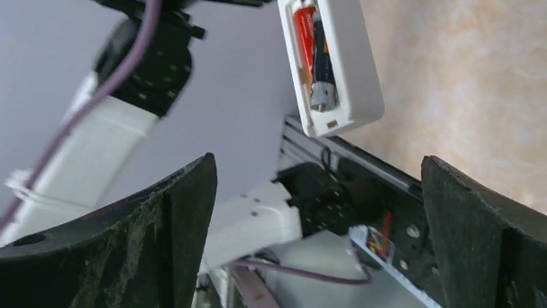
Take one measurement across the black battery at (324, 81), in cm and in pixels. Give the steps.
Actual size ≈ 3.3 cm
Edge pixels: (324, 30), (324, 111)
Size in the image = 111 - 30 = 81 px
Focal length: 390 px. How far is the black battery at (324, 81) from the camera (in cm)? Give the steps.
Distance from the camera = focal length · actual size / size in the image = 390 · 3.3 / 81 = 15.9 cm
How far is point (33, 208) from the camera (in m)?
0.31
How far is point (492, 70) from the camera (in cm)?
41.5
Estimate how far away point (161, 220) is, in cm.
9.7
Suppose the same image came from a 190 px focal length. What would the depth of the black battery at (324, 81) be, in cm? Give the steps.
Distance from the camera = focal length · actual size / size in the image = 190 · 3.3 / 81 = 7.7 cm
